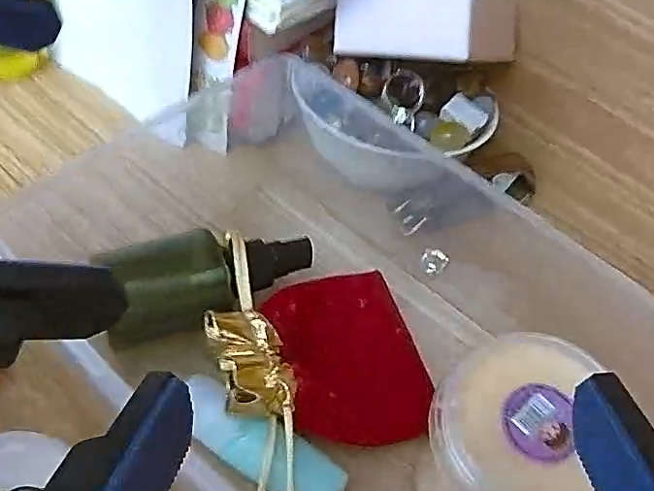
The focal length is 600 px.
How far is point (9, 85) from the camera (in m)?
0.324
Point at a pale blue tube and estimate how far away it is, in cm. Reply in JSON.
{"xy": [281, 458], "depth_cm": 20.5}
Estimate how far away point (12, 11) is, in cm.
14.0
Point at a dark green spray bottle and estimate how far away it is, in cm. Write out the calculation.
Pixel: (184, 278)
Edges: (195, 230), (216, 314)
Apparent size = √((216 - 195)² + (314 - 230)²) = 87 px
Physical size ≈ 3.4 cm
Depth = focal length × physical size / apparent size = 600 × 3.4 / 87 = 23.4 cm
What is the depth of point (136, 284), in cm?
21.2
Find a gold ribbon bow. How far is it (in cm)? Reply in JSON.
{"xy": [247, 356], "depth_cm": 21.3}
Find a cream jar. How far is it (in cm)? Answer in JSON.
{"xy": [509, 439], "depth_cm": 17.6}
